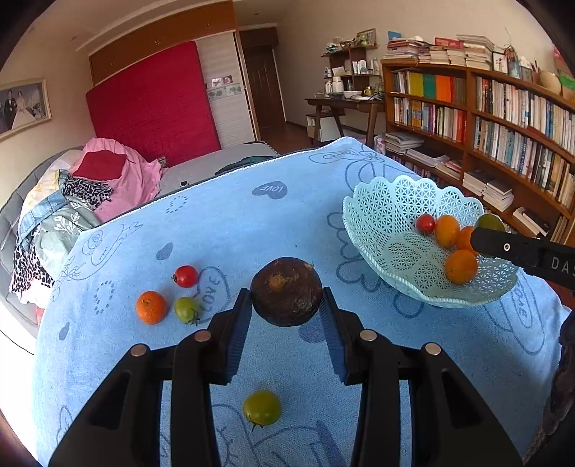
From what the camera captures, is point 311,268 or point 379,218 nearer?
point 311,268

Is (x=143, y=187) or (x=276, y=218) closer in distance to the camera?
(x=276, y=218)

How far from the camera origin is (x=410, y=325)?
17.4 centimetres

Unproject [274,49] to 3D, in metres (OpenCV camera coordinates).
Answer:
(-0.269, -4.491, 3.849)

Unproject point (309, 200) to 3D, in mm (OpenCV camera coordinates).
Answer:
(40, -59, 356)

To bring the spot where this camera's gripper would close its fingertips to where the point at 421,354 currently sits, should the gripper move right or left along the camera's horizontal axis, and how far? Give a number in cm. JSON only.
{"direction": "right", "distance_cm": 5.2}

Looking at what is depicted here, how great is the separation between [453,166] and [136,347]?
1.683 meters

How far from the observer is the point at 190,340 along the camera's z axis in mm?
73

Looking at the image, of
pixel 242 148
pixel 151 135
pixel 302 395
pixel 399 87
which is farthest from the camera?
pixel 151 135

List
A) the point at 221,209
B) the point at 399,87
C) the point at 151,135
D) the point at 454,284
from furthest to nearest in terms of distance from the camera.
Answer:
1. the point at 151,135
2. the point at 399,87
3. the point at 221,209
4. the point at 454,284

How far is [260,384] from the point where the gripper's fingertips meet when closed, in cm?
9.9

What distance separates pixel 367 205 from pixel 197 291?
0.768 ft

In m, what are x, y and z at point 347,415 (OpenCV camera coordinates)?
(0.050, 0.142, 0.129)

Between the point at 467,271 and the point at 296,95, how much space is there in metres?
4.644

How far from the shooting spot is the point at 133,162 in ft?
5.026

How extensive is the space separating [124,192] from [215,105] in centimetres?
228.7

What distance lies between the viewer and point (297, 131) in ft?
13.055

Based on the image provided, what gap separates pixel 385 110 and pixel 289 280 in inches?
77.33

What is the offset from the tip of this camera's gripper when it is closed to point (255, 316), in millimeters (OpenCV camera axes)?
(-30, 46, 85)

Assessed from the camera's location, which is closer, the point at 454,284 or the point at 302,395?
the point at 302,395

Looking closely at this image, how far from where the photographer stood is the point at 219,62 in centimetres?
237.3

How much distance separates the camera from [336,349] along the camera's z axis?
80 millimetres

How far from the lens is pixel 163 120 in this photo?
7.673 ft

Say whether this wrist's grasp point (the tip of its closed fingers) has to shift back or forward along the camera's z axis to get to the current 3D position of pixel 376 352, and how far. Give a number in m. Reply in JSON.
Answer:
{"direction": "back", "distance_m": 0.063}

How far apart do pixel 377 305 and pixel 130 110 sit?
3425 millimetres

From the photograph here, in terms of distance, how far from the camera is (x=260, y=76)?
4270 millimetres

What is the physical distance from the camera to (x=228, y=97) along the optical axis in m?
2.765
